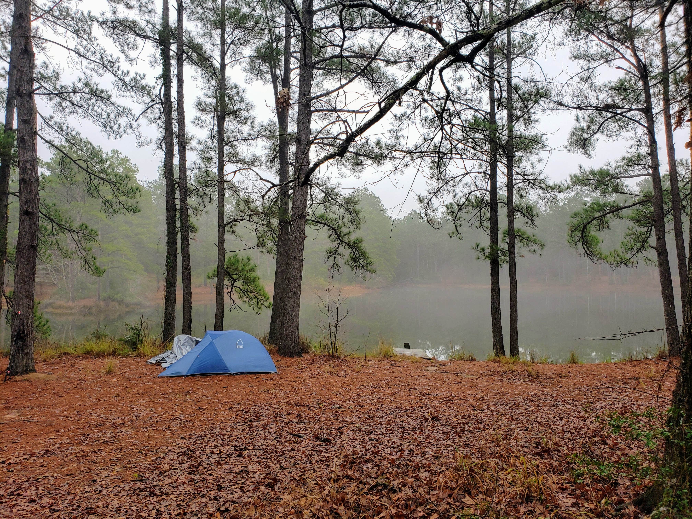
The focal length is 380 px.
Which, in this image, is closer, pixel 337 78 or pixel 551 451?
pixel 551 451

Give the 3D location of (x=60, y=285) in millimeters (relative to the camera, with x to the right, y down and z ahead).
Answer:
(-20041, 1850, 26812)

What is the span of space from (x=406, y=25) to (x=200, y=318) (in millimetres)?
24402

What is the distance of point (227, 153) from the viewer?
10.0 metres

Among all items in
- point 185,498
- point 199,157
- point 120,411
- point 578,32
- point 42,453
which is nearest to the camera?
point 185,498

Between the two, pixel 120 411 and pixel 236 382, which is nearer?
pixel 120 411

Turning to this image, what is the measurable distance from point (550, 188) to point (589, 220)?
2.69 meters

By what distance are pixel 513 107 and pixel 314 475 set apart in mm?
3316

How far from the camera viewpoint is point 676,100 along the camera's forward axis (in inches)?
123

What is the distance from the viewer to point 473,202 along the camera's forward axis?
8656mm

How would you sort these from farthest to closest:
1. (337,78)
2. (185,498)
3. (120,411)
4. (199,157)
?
(199,157) > (337,78) > (120,411) > (185,498)

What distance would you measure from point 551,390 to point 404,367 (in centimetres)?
266

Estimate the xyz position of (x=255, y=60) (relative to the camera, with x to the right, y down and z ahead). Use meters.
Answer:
(-2.32, -5.10, 9.78)

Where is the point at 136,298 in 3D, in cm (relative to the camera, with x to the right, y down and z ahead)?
(-1768, 330, 3222)

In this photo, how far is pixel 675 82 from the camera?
4.59m

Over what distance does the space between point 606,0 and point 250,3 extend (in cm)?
678

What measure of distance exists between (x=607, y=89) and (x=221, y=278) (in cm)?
935

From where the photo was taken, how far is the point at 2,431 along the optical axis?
381 cm

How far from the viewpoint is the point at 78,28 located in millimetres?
6609

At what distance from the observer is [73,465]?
3.14 m

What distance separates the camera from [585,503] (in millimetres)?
2246

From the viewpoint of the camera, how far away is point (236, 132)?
33.8ft

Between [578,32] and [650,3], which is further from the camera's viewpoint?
[578,32]
